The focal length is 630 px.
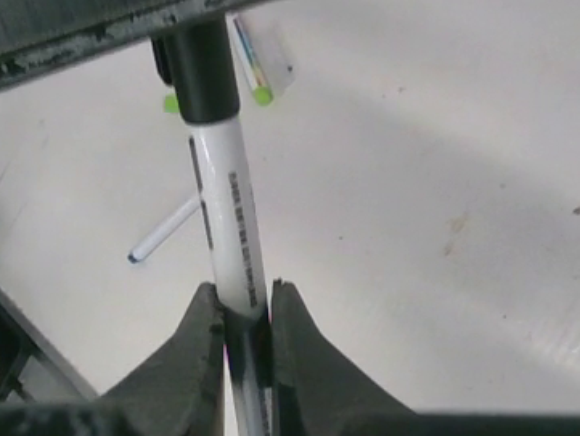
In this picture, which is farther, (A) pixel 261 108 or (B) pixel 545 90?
(A) pixel 261 108

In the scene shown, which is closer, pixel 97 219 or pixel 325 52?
pixel 325 52

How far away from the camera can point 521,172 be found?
302 mm

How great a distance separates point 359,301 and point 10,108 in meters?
0.351

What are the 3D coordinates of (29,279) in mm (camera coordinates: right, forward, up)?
(-193, 452, -45)

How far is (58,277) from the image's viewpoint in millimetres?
438

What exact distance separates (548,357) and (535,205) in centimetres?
6.9

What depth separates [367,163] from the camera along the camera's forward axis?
341mm

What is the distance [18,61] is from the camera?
8.8 centimetres

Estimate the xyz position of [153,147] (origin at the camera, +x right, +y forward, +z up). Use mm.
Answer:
(-93, 419, 48)

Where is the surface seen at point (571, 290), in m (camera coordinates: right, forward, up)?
(0.123, 0.280, -0.032)

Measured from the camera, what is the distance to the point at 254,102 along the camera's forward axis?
386mm

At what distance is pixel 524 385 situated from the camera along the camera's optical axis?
0.921 feet

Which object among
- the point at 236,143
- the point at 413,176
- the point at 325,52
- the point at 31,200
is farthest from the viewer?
the point at 31,200

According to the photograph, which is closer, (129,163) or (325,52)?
(325,52)

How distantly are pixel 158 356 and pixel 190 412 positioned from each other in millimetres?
24

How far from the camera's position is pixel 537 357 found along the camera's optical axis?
0.281 meters

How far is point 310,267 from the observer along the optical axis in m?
0.344

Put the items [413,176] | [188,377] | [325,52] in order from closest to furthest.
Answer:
[188,377], [413,176], [325,52]

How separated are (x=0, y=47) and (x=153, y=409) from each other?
0.056 meters

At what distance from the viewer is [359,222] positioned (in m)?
0.336

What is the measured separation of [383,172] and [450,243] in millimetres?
53

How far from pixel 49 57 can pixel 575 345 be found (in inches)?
10.10
